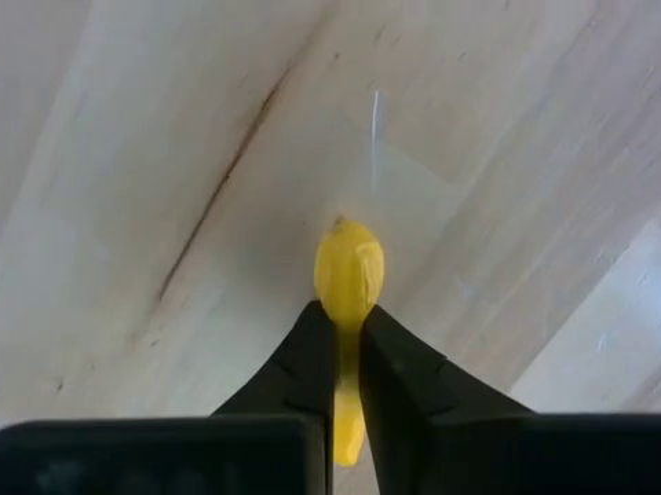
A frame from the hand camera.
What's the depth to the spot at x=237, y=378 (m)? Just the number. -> 0.120
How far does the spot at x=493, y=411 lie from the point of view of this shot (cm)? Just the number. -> 6.1
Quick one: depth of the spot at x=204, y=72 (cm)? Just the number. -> 9.4
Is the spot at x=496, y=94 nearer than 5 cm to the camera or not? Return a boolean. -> false
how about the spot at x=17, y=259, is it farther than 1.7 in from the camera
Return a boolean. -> true
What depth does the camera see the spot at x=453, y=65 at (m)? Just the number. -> 0.097
